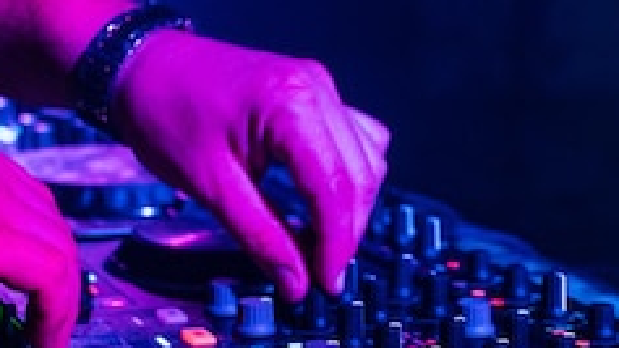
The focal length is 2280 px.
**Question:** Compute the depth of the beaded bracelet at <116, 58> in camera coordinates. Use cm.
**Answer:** 111.1cm

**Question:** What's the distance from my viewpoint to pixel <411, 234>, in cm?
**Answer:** 121.6cm

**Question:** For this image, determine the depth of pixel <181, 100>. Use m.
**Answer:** 1.077m

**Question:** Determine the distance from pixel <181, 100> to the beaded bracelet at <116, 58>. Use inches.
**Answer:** 2.1in

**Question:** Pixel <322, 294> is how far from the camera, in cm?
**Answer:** 104.8cm

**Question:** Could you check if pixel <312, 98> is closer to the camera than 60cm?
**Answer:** no

